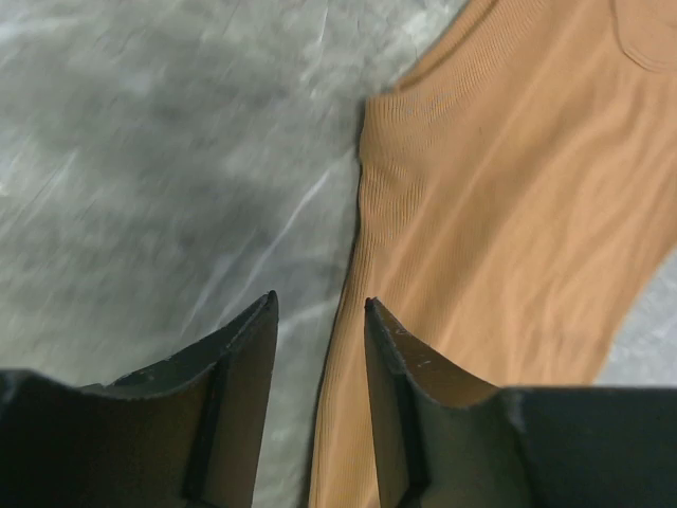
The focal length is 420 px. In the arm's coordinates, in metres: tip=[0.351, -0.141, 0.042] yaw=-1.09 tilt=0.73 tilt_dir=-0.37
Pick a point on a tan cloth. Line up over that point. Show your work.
Tan cloth: at (518, 187)
Spot straight below the gripper: (285, 275)
Gap right in the image: about 0.139 m
Gap up in the image: about 0.019 m
Image right, in the arm's axes = (cos(yaw), sin(yaw)) = (cos(-1.09), sin(-1.09)) = (0.462, -0.887)
Image up, in the arm's axes = (-sin(yaw), cos(yaw)) = (0.887, 0.462)
Move = gap right * image right + gap up * image up = 0.139 * (0.462, -0.887) + 0.019 * (0.887, 0.462) = (0.081, -0.115) m
Target = tip + move = (0.351, -0.141) + (0.081, -0.115) = (0.432, -0.256) m
Distance to move = sqrt(0.081^2 + (-0.115)^2) = 0.141 m
Lined up before the move (within 0.02 m)? 0.141 >= 0.02, so no
